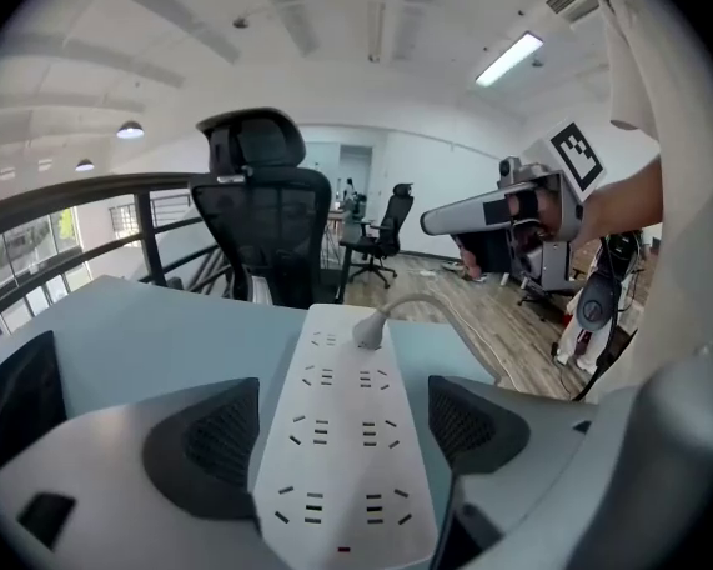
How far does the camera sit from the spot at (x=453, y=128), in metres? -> 2.526 metres
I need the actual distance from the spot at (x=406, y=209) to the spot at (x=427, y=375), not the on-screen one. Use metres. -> 2.039 metres
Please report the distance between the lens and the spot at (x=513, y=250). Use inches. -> 6.8 inches
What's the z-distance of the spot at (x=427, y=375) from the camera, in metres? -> 0.182 metres
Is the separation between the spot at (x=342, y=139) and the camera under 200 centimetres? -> no
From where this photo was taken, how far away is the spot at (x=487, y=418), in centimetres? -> 4.5 centimetres
